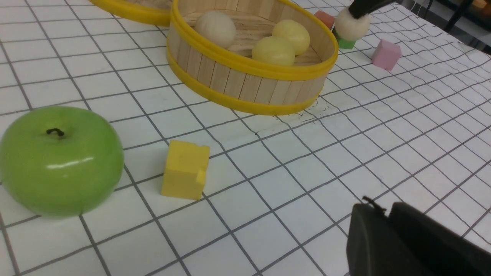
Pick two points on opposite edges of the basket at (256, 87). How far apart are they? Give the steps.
True size ≈ 20.7 cm
Opposite edges: (167, 57), (336, 57)
Apparent size = 336 − 167 = 169 px
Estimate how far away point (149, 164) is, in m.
0.31
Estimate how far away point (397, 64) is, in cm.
63.6
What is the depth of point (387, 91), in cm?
54.4
